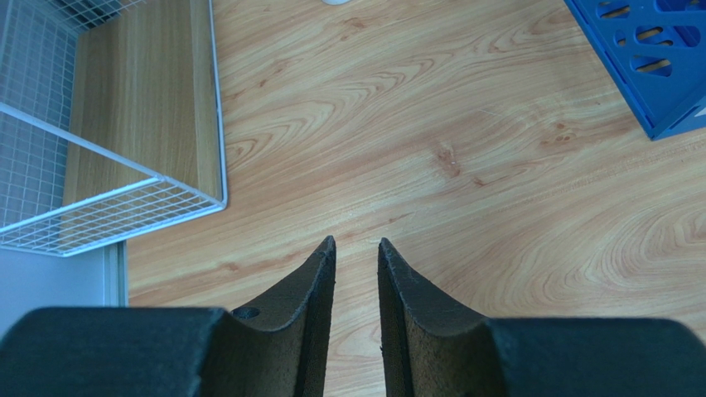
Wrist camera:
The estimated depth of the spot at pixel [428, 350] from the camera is 5.0 cm.
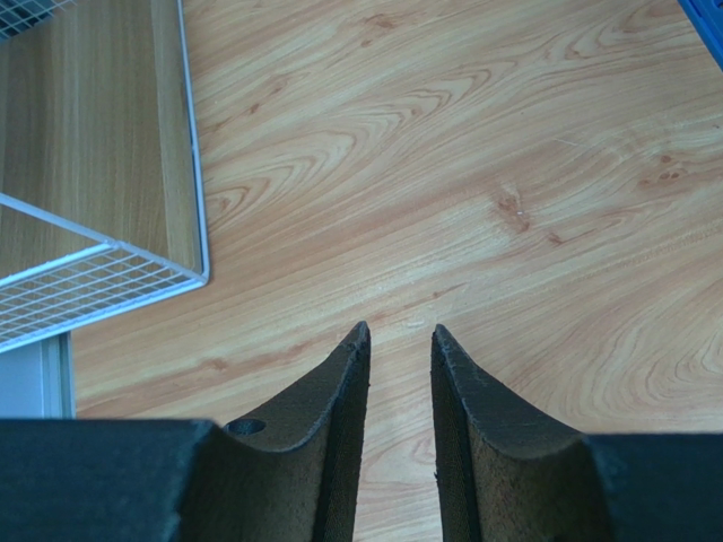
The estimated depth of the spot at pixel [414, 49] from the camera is 34.5 cm.
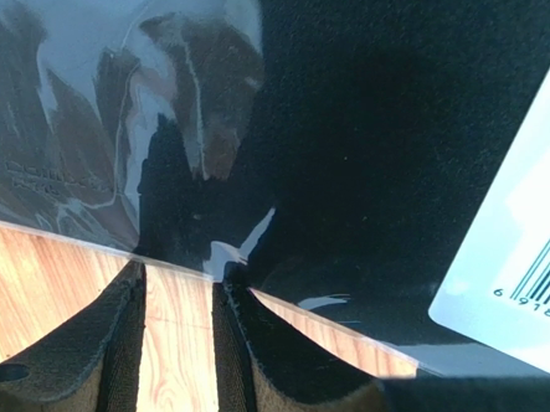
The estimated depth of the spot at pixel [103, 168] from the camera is 12.3 cm.
